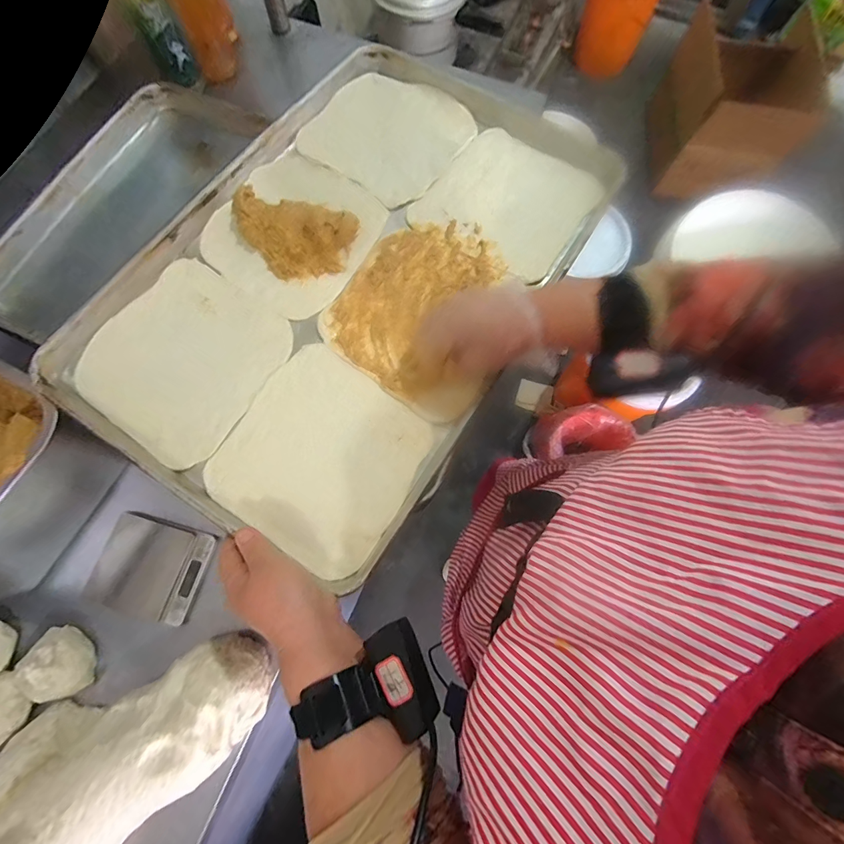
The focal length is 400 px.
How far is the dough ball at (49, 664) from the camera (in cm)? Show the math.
Edge pixels: (27, 698), (89, 637)
Physical size ≈ 9.5 cm
Size in pixels = sqrt((89 - 27)^2 + (698 - 637)^2) = 87 px
Depth = focal length * physical size / size in pixels = 400 * 9.5 / 87 = 43.7 cm
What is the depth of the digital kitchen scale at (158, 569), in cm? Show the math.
Edge pixels: (170, 521), (130, 617)
Physical size ≈ 12.5 cm
Size in pixels = sqrt((170 - 130)^2 + (617 - 521)^2) = 104 px
Depth = focal length * physical size / size in pixels = 400 * 12.5 / 104 = 48.1 cm
